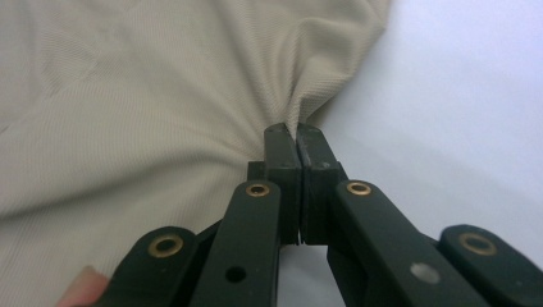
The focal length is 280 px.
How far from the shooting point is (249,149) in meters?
0.15

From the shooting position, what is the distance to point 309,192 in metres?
0.08

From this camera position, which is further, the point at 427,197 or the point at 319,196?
the point at 427,197

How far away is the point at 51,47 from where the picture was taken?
19.9 cm

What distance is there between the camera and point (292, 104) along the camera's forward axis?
132 millimetres

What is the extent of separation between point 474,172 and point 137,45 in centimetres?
20.8

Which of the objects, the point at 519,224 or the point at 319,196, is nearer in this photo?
the point at 319,196

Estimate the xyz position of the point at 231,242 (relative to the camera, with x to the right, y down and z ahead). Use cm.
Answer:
(-0.8, 1.8, 5.8)

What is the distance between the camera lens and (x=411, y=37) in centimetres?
15.4

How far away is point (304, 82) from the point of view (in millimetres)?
138

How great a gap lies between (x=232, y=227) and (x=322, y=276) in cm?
6.8

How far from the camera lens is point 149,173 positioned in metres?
0.16

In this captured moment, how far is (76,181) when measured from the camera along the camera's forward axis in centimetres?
15.4

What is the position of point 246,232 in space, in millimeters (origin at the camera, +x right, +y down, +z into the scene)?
(-5, 17, 60)

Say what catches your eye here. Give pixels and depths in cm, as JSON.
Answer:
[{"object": "garment", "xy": [140, 96], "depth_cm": 17.8}]

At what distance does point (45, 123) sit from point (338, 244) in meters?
0.20

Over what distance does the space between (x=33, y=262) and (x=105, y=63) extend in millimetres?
128

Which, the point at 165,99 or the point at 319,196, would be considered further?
the point at 165,99
